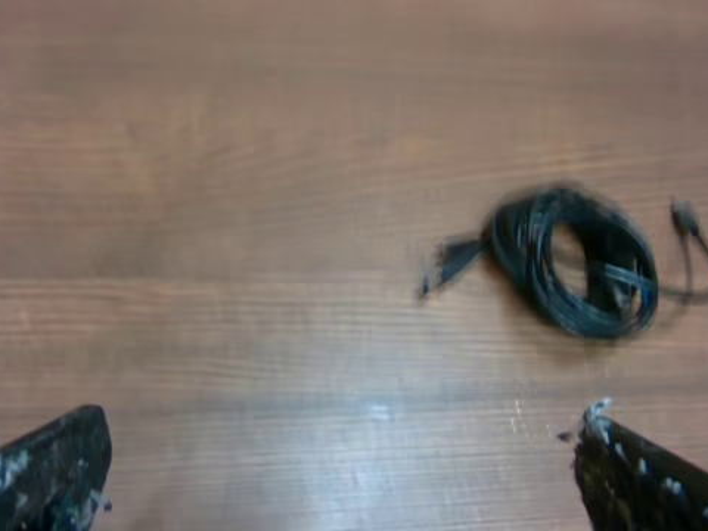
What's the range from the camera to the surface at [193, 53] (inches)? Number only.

15.5

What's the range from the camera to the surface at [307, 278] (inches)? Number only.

11.6

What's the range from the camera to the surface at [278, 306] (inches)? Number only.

11.1

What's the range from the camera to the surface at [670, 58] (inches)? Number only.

19.4

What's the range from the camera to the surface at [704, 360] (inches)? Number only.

11.9

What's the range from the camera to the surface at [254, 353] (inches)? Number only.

10.4

